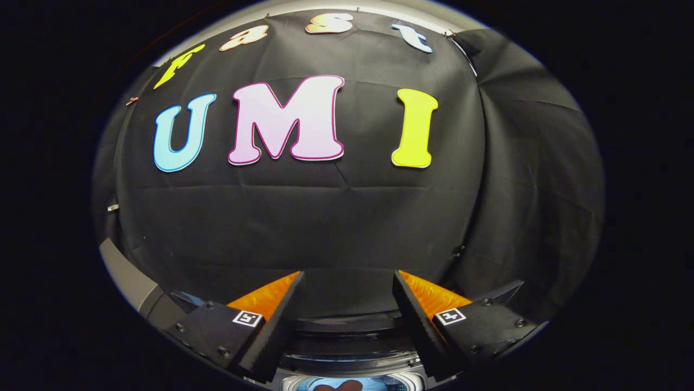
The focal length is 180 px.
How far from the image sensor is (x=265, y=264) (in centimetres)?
52.0

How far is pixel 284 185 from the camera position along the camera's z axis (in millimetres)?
465

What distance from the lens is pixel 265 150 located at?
42.9 centimetres

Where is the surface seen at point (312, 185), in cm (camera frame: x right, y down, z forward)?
(-11.0, -4.1, 47.8)

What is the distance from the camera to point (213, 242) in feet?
1.52

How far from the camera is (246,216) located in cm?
47.0

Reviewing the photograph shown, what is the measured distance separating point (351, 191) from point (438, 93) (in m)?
0.50

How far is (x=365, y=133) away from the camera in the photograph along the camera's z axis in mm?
457

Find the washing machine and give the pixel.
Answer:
(347, 347)

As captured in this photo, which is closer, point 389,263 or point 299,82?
point 299,82

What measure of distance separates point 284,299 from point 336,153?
0.43m

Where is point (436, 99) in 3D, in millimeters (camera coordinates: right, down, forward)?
(284, -382, 445)

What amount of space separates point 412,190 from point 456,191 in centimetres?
18.9

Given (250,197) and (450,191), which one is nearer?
(250,197)

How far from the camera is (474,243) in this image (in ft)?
1.80

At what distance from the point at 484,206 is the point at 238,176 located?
0.85 metres

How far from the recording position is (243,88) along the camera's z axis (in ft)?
1.15
